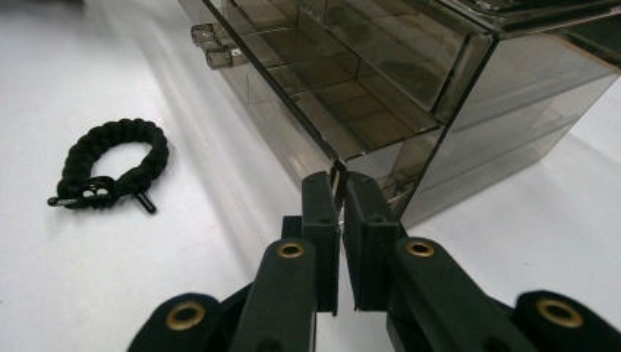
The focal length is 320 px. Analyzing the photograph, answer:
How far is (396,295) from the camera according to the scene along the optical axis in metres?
0.071

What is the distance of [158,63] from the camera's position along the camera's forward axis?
9.51 inches

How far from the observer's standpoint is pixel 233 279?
0.139m

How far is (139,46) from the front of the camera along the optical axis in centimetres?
25.6

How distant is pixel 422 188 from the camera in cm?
11.9

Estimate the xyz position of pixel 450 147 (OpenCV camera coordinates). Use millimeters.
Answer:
(51, -10, 116)

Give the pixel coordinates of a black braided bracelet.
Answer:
(113, 166)

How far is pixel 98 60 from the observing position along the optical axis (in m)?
0.237

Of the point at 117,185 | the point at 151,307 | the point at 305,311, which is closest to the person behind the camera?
the point at 305,311

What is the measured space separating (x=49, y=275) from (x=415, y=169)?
0.153 meters

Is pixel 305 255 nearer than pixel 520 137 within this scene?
Yes

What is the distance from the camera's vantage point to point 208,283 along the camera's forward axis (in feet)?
0.448

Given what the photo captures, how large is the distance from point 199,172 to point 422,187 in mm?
118

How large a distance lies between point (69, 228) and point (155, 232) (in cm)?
3.9

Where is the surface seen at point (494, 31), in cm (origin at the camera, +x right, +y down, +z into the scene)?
(4.8, -3.8, 8.2)

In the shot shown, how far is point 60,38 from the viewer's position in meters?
0.252

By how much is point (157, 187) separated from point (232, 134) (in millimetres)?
55

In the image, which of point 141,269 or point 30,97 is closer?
point 141,269
